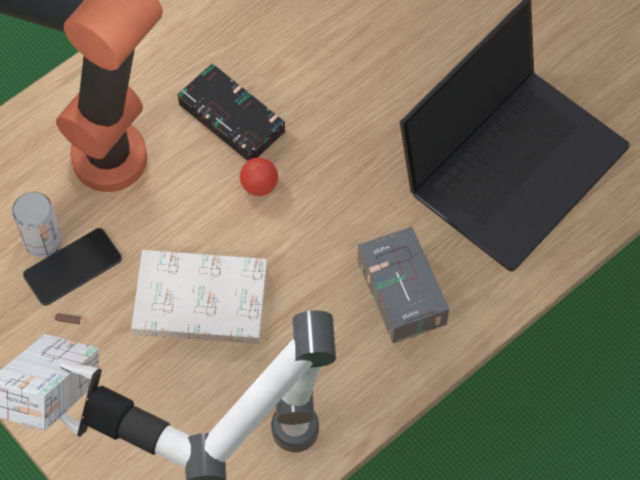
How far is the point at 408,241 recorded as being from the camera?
273.9 centimetres

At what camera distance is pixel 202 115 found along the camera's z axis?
287.9cm

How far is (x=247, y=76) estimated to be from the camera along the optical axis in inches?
116.29

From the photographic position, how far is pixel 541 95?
115.14 inches

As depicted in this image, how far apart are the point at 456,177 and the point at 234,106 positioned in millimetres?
405

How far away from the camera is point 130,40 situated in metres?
2.38

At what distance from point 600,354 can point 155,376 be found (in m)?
1.19

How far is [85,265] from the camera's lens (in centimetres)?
278.0

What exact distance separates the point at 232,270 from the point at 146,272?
14.3 centimetres

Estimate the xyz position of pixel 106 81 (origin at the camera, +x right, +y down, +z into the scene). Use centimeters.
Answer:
(-32.5, -24.2, 252.2)

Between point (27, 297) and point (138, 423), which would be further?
point (27, 297)

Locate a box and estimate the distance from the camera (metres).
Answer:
(44,381), 2.368 metres

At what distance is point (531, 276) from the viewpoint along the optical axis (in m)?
2.78

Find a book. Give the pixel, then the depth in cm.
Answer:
[199,297], 273.6 cm

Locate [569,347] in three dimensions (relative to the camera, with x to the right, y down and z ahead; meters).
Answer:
(0.532, 0.229, 3.529)

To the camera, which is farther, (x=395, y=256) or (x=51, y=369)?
(x=395, y=256)

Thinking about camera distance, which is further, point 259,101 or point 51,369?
point 259,101

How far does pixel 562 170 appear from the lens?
2859 mm

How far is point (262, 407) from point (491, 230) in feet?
2.16
